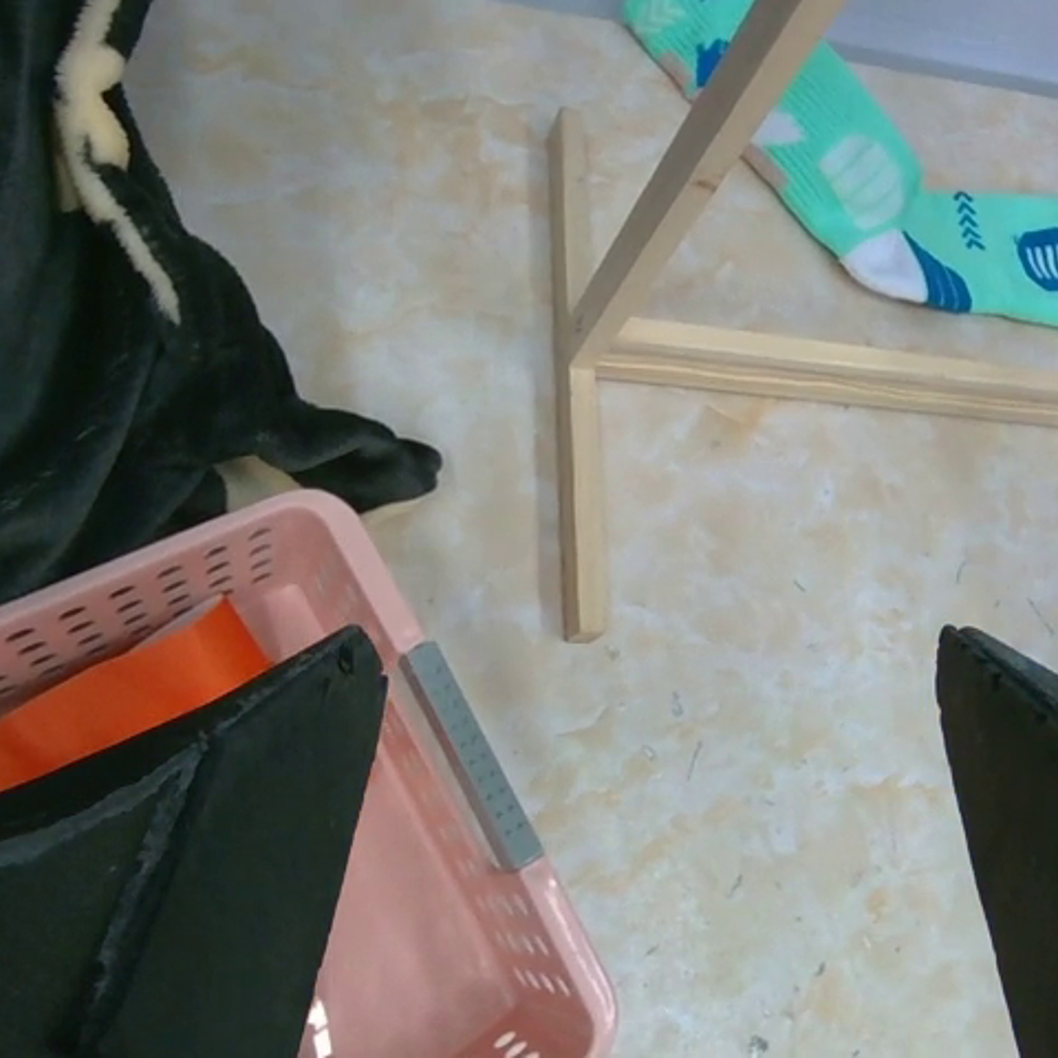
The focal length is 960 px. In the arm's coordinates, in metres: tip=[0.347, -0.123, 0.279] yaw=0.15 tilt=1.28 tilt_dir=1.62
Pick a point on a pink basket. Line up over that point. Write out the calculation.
Pink basket: at (463, 970)
Where the gripper would land: (463, 795)
Offset right in the image ≈ 0.017 m
Offset up in the image ≈ -0.056 m
Image right, in the arm's axes = (cos(yaw), sin(yaw)) = (cos(0.15), sin(0.15)) = (0.989, 0.149)
Image up, in the arm's axes = (-sin(yaw), cos(yaw)) = (-0.149, 0.989)
Move = offset right · image right + offset up · image up = 0.017 · (0.989, 0.149) + (-0.056) · (-0.149, 0.989) = (0.025, -0.053) m
Goal = tip + move = (0.347, -0.123) + (0.025, -0.053) = (0.372, -0.176) m
Distance to move = √(0.025² + (-0.053)²) = 0.059 m
Already lined up (within 0.02 m)? 0.059 ≥ 0.02, so no
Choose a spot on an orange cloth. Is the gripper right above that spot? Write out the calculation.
Orange cloth: at (177, 673)
Where the gripper would land: (463, 795)
Offset right in the image ≈ -0.097 m
Offset up in the image ≈ 0.040 m
Image right, in the arm's axes = (cos(yaw), sin(yaw)) = (cos(0.15), sin(0.15)) = (0.989, 0.149)
Image up, in the arm's axes = (-sin(yaw), cos(yaw)) = (-0.149, 0.989)
Move = offset right · image right + offset up · image up = -0.097 · (0.989, 0.149) + 0.040 · (-0.149, 0.989) = (-0.102, 0.025) m
Goal = tip + move = (0.347, -0.123) + (-0.102, 0.025) = (0.245, -0.098) m
Distance to move = √((-0.102)² + 0.025²) = 0.105 m
Lined up (within 0.02 m)? 0.105 ≥ 0.02, so no
